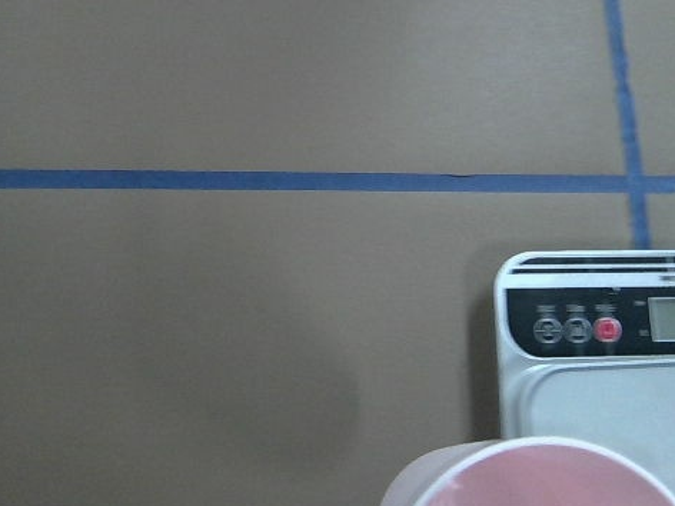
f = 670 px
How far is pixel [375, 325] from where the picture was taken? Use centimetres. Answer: 31.6 centimetres
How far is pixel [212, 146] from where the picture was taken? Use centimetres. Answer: 32.2 centimetres
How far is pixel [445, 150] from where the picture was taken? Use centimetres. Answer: 33.3 centimetres
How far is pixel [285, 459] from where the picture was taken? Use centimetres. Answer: 30.2 centimetres
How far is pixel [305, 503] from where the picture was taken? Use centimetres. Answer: 29.9 centimetres
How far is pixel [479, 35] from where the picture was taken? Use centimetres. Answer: 34.6 centimetres
